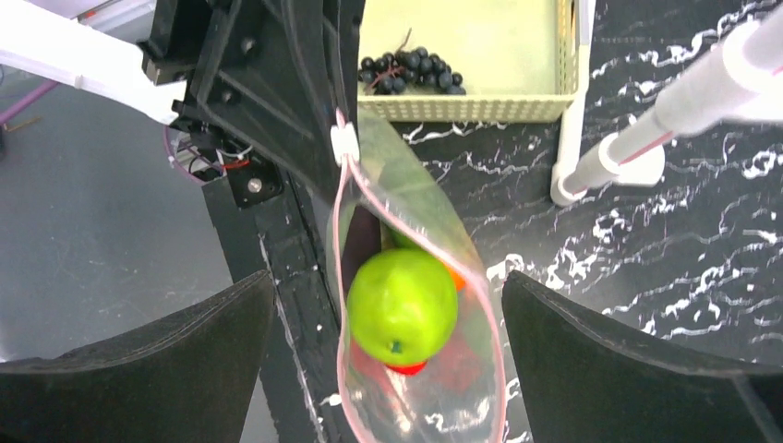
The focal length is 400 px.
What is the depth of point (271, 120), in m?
0.19
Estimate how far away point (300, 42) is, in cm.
14.9
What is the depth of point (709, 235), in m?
0.47
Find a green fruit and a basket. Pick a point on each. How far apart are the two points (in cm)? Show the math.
Green fruit: at (402, 305), depth: about 24.3 cm
Basket: at (463, 110), depth: about 49.0 cm
Gap in the image plane: about 20.6 cm
Depth gap = 49.0 - 24.3 = 24.7 cm
Straight-line distance = sqrt(gap in the image plane^2 + depth gap^2) = sqrt(20.6^2 + 24.7^2) = 32.2 cm
